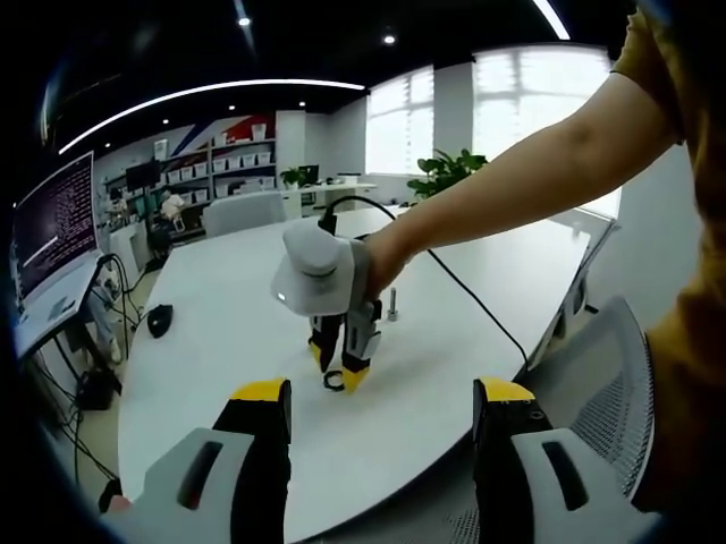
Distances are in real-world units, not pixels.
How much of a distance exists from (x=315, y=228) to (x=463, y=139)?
3.24 metres

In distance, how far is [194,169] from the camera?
11.662 feet

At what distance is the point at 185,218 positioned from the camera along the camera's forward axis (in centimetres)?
343.0

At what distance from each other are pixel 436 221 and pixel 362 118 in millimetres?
5299

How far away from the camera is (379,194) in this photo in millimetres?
4324

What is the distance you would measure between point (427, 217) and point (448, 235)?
2.8cm

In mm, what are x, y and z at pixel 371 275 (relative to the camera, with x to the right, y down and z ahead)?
(-3, -2, 233)

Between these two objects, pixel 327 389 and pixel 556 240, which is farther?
pixel 556 240

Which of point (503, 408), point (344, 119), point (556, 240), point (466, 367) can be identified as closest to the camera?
point (503, 408)

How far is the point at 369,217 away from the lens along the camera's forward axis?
4.056 ft

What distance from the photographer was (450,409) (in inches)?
9.83

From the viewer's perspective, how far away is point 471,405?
0.25m

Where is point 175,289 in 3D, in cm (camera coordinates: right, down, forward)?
(-55.1, 3.2, 49.4)

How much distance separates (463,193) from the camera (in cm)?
21.3

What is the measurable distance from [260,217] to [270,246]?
417mm

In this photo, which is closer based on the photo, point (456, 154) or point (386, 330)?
point (386, 330)

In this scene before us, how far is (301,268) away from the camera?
0.17m

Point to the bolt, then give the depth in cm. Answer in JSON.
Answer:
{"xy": [391, 309], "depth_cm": 42.0}
